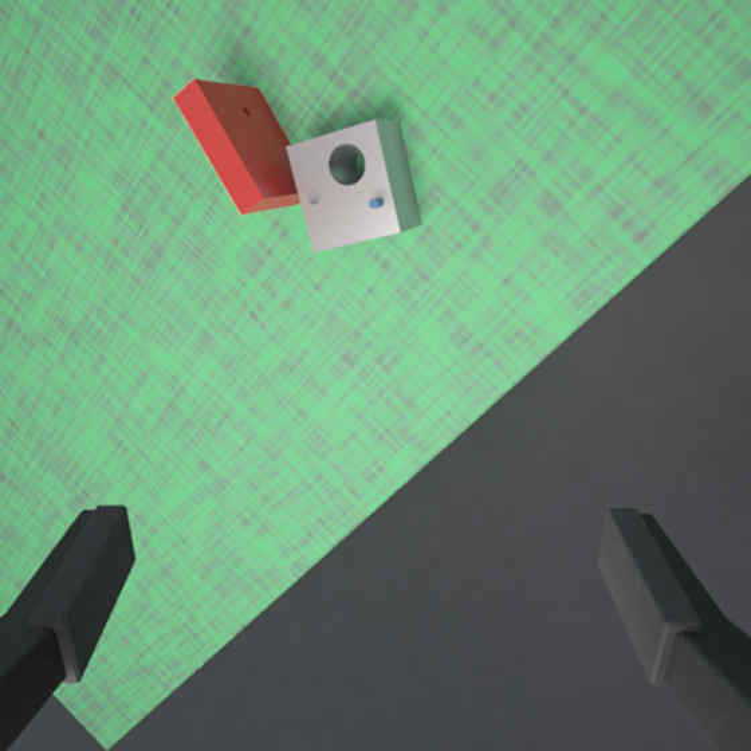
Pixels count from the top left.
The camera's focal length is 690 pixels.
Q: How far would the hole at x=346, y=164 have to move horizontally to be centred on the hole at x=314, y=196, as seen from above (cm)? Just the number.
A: 3.2
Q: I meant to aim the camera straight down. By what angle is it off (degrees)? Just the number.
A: 28
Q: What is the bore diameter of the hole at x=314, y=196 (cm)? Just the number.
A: 1.0
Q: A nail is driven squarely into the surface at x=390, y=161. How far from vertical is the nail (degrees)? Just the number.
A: 89
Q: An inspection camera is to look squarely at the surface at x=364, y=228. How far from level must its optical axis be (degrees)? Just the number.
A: 90
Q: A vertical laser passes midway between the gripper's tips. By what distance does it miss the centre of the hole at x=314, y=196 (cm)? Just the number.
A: 17.0
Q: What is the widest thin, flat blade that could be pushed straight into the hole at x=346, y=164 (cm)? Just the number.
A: 2.6
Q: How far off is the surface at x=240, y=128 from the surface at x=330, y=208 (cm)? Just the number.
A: 7.9
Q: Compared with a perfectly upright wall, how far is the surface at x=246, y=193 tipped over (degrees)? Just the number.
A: 90
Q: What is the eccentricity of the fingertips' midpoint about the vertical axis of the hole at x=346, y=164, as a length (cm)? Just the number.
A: 15.3
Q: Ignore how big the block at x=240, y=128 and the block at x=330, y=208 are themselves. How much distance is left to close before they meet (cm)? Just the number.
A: 0.8
